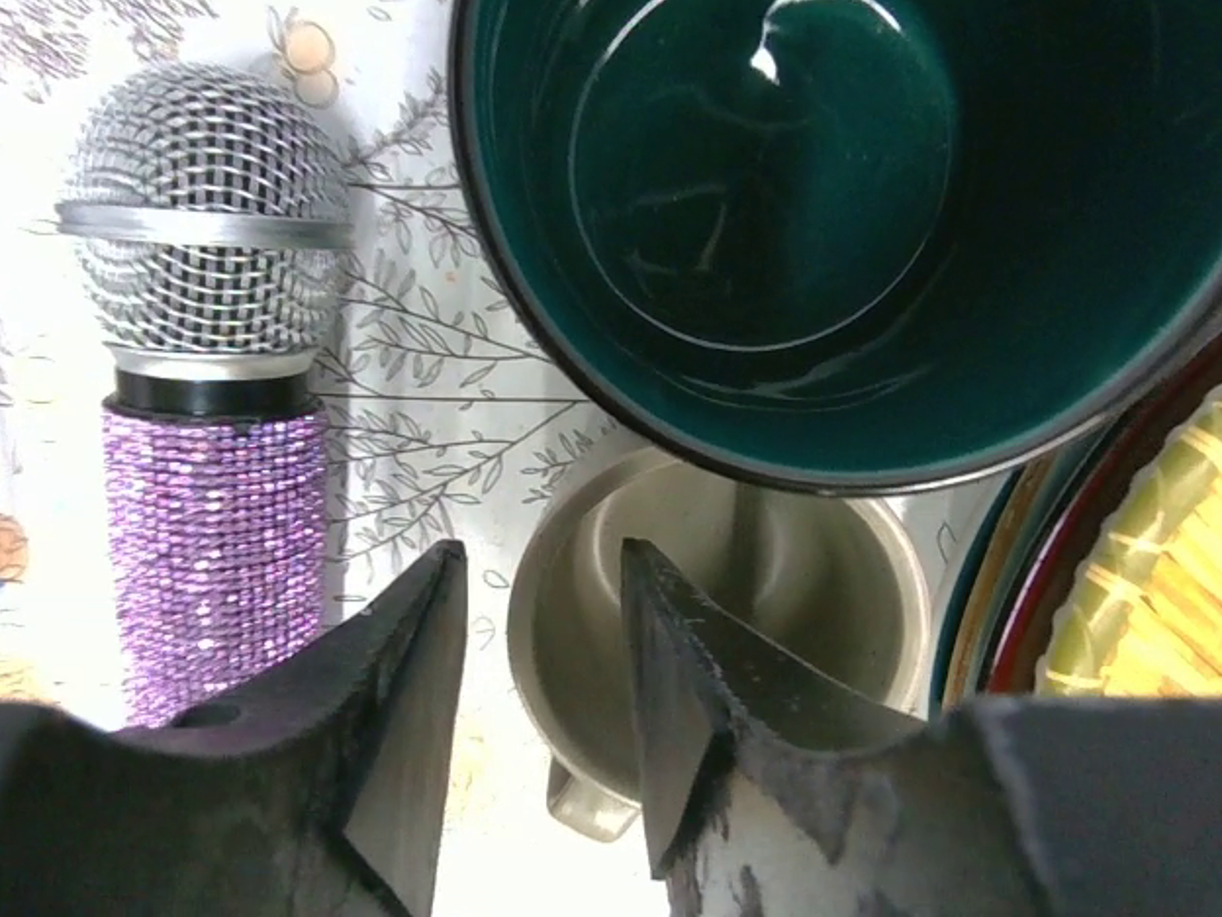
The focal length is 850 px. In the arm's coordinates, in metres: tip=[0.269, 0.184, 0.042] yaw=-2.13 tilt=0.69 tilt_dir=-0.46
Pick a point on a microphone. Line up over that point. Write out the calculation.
Microphone: at (206, 196)
Spot straight below the gripper: (542, 560)
Error right in the picture: about -0.051 m
Error up in the picture: about 0.061 m
Picture right, in the arm's axes = (cos(yaw), sin(yaw)) = (cos(-2.13), sin(-2.13)) = (-0.531, -0.848)
Picture up, in the arm's axes = (-sin(yaw), cos(yaw)) = (0.848, -0.531)
Move = error right * picture right + error up * picture up = -0.051 * (-0.531, -0.848) + 0.061 * (0.848, -0.531) = (0.079, 0.011) m
Goal = tip + move = (0.269, 0.184) + (0.079, 0.011) = (0.348, 0.195) m
Length of the move = sqrt(0.079^2 + 0.011^2) = 0.080 m
Lined up before the move (within 0.02 m)? 0.080 >= 0.02, so no
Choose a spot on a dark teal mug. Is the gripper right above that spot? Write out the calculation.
Dark teal mug: at (876, 206)
Spot straight below the gripper: (542, 560)
Error right in the picture: about 0.063 m
Error up in the picture: about 0.062 m
Picture right, in the arm's axes = (cos(yaw), sin(yaw)) = (cos(-2.13), sin(-2.13)) = (-0.531, -0.848)
Picture up, in the arm's axes = (-sin(yaw), cos(yaw)) = (0.848, -0.531)
Move = error right * picture right + error up * picture up = 0.063 * (-0.531, -0.848) + 0.062 * (0.848, -0.531) = (0.019, -0.086) m
Goal = tip + move = (0.269, 0.184) + (0.019, -0.086) = (0.288, 0.098) m
Length of the move = sqrt(0.019^2 + (-0.086)^2) = 0.088 m
Lined up (within 0.02 m)? 0.088 >= 0.02, so no
